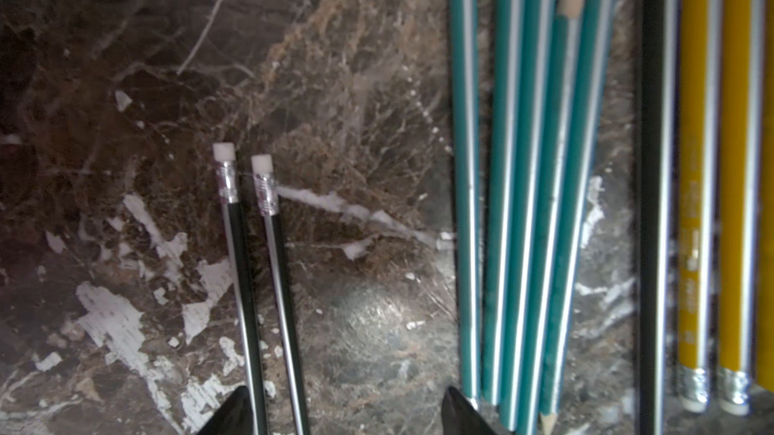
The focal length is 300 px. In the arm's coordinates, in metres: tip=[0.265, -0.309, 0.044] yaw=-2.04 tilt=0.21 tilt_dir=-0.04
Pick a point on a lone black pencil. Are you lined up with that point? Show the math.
Lone black pencil: at (653, 246)
Where the gripper would land: (352, 338)
Error right in the image ≈ 0.100 m
Error up in the image ≈ 0.044 m
Image right, in the arm's axes = (cos(yaw), sin(yaw)) = (cos(-2.04), sin(-2.04)) = (-0.452, -0.892)
Image up, in the arm's axes = (-sin(yaw), cos(yaw)) = (0.892, -0.452)
Move = error right × image right + error up × image up = 0.100 × (-0.452, -0.892) + 0.044 × (0.892, -0.452) = (-0.006, -0.109) m
New position = tip + move = (0.265, -0.309) + (-0.006, -0.109) = (0.259, -0.418) m
Distance to move = √((-0.006)² + (-0.109)²) = 0.109 m
Lined up (within 0.02 m)? 0.109 ≥ 0.02, so no
